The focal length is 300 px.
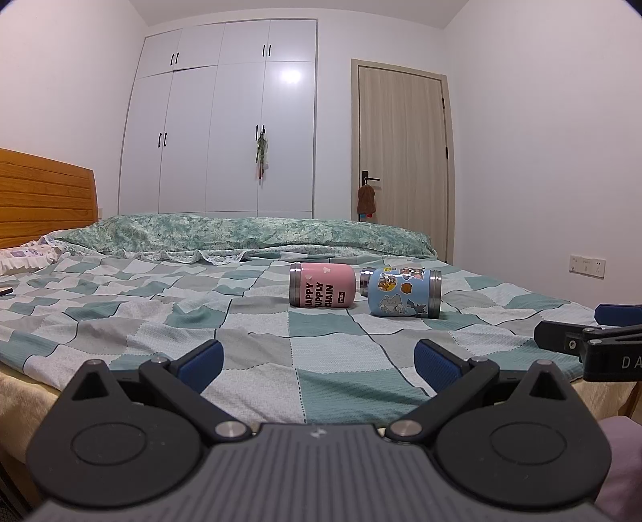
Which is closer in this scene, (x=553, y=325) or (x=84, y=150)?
(x=553, y=325)

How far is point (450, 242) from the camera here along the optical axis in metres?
2.459

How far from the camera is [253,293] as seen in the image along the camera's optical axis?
0.582 metres

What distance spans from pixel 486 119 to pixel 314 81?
1.430 metres

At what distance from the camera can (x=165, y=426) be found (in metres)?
0.054

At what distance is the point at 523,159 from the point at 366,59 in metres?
1.595

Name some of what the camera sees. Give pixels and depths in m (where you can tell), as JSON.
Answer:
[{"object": "pink cup", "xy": [323, 285], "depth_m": 0.509}, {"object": "wooden headboard", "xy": [44, 197]}, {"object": "green duvet", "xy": [241, 237], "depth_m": 1.154}, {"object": "checked bedspread", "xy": [241, 321]}, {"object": "closed door", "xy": [401, 153], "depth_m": 2.313}, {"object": "blue sticker-covered cup", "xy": [403, 293], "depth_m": 0.440}]

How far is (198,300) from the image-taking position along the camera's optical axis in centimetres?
48.6

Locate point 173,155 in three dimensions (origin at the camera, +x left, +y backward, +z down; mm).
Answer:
(1209, -2148, -937)

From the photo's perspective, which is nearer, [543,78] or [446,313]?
[446,313]

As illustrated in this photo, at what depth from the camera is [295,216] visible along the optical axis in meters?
2.309

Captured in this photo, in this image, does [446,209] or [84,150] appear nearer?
[84,150]

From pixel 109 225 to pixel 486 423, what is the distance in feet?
5.091

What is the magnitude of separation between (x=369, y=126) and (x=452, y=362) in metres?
2.497

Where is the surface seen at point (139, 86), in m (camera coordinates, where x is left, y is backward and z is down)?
(1.662, -2.008, -1.674)

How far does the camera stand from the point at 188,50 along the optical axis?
6.569 feet

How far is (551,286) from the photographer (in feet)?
4.435

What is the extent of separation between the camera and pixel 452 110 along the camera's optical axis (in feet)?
7.513
